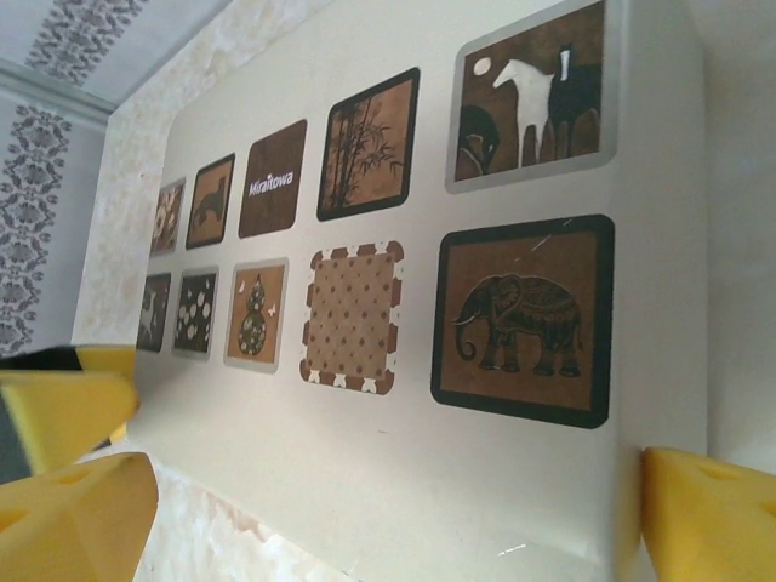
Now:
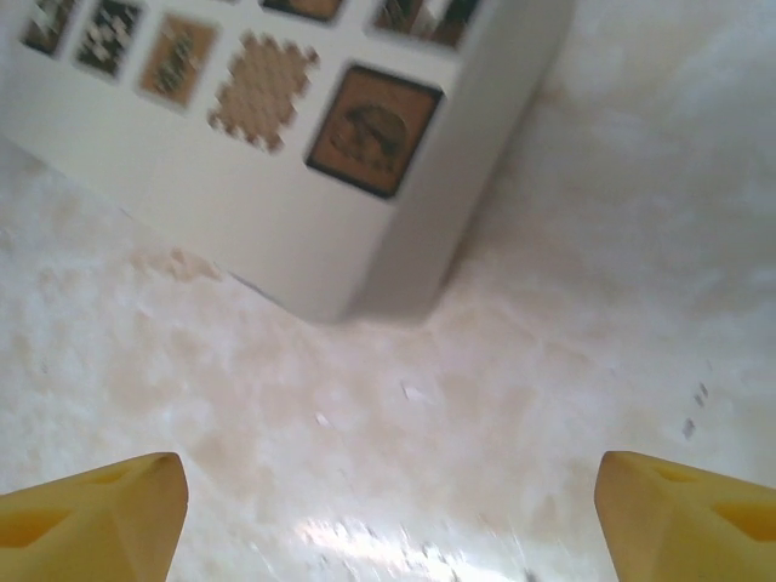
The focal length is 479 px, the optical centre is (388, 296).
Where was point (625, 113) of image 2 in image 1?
hidden
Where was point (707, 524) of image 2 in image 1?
on the gripper
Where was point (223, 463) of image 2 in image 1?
out of view
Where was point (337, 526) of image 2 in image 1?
out of view
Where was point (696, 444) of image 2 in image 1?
out of view
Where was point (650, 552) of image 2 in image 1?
on the gripper
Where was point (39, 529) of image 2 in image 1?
on the gripper
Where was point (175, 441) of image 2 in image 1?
out of view
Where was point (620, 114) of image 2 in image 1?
hidden
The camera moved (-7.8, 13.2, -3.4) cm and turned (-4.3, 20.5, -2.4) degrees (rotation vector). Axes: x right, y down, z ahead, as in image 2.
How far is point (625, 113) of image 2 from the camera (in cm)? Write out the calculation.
Same point in image 1: hidden, so can't triangulate
Depth by eye ≈ 20.6 cm
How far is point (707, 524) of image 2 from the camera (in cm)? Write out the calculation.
Same point in image 1: it moves with the camera, so can't triangulate
Depth by eye ≈ 6.5 cm
